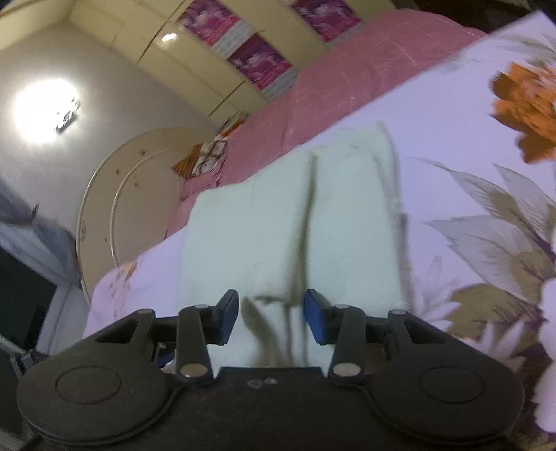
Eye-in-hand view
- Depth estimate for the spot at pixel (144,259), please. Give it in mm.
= 554
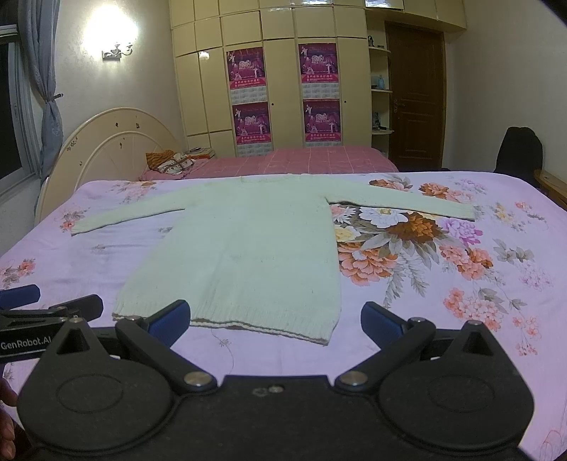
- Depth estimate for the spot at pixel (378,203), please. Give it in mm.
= 592
